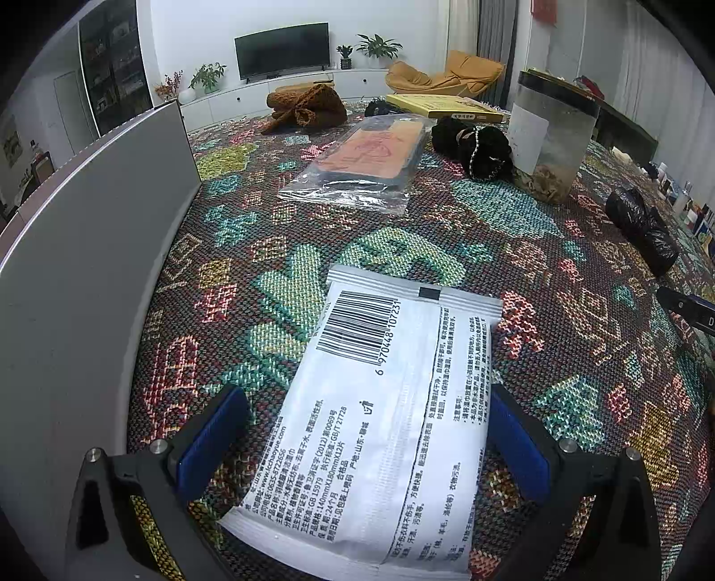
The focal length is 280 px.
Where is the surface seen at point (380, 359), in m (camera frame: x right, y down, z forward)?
(0.008, 0.022, 0.112)

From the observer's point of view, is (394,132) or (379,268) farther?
(394,132)

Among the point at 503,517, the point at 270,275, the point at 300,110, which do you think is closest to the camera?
the point at 503,517

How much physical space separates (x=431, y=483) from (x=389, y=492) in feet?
0.05

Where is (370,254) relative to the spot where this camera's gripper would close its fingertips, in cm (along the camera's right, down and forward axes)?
(0.5, -6.5, 2.4)

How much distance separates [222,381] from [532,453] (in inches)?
4.82

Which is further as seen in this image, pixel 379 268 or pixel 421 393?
pixel 379 268

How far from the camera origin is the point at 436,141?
237 mm

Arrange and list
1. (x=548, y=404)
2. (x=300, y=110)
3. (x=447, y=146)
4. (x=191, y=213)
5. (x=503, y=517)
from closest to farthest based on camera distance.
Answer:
(x=503, y=517), (x=548, y=404), (x=191, y=213), (x=447, y=146), (x=300, y=110)

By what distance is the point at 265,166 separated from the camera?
0.23m

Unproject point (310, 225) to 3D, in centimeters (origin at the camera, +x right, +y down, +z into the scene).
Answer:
(-3.3, -5.3, 17.2)

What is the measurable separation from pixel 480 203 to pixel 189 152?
25.9 cm

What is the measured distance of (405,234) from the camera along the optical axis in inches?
6.53

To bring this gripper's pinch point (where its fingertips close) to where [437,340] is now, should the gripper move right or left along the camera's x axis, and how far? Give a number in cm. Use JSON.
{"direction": "right", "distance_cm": 3.3}

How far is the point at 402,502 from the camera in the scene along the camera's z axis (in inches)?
2.97

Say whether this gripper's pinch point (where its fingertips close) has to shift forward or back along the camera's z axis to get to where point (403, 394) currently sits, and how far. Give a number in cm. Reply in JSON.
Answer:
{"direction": "back", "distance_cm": 2.9}

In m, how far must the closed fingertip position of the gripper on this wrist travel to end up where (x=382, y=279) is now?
0.05

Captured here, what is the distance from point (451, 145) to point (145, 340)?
296mm

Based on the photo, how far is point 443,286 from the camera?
0.463 feet

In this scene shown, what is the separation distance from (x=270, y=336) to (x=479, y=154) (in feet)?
0.71

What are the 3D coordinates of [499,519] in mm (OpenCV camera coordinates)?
(53, 82, 73)

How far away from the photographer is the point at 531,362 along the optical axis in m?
0.11

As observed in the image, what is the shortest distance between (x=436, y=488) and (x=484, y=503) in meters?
0.02

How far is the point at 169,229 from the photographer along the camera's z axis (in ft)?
0.54

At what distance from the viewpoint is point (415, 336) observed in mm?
118

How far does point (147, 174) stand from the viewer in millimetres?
129

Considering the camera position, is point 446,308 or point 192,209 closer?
point 446,308
